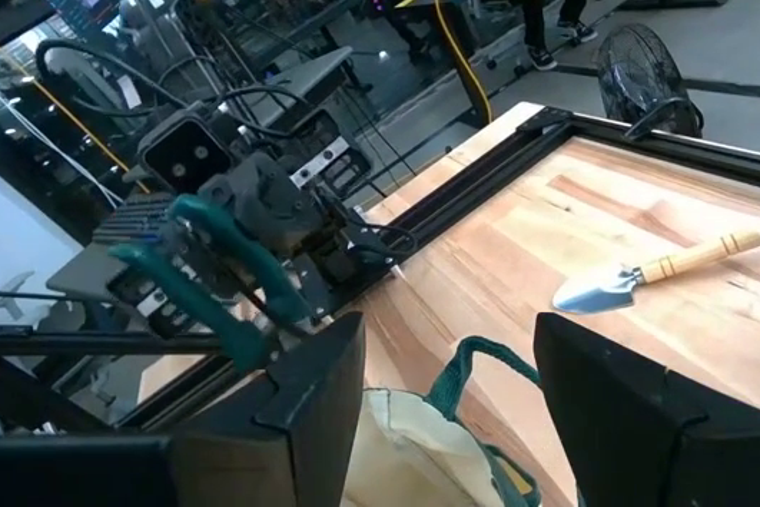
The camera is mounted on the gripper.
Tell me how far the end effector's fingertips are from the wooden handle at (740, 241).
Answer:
That's about 14.6 in.
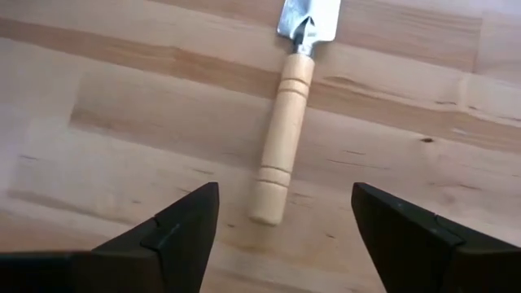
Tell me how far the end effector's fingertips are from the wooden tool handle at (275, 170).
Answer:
That's about 1.7 in.
